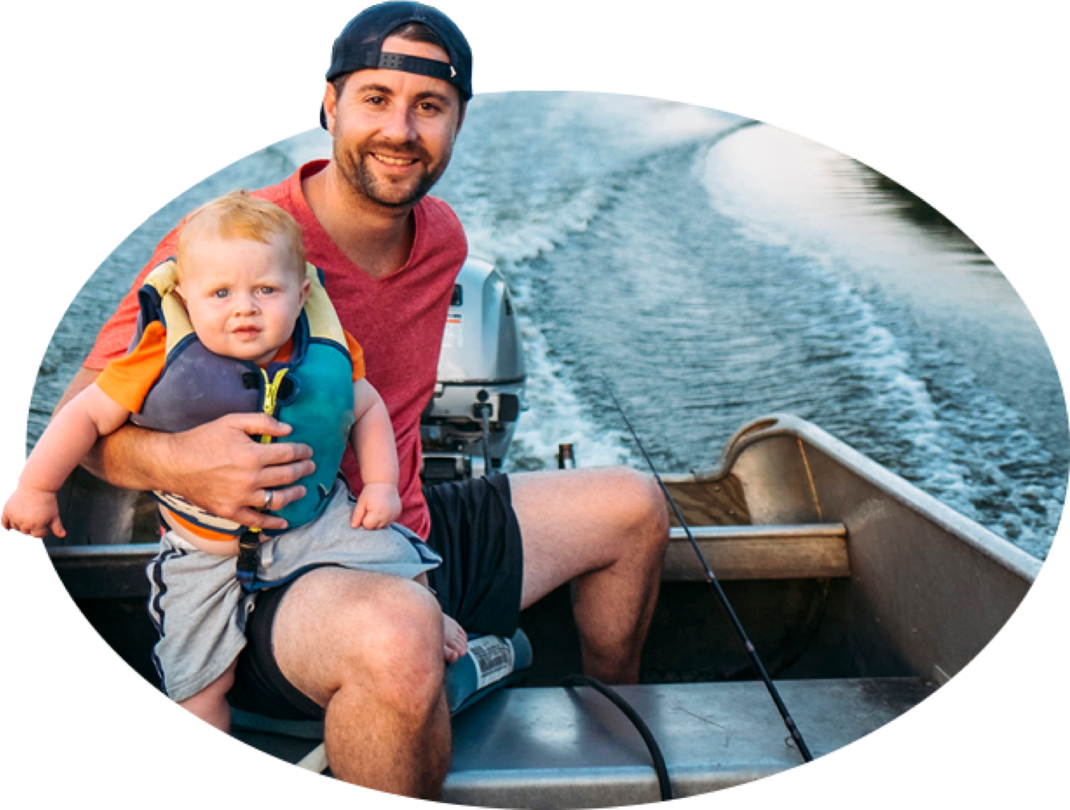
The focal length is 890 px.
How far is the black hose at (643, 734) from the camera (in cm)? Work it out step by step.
Edges: (566, 677), (672, 799)
Actual span ≈ 23.4 cm
Span in the image = √((672 − 566)² + (799 − 677)²) = 162 px
Depth = focal length × actual span ÷ span in the image = 890 × 23.4 ÷ 162 = 128.6 cm
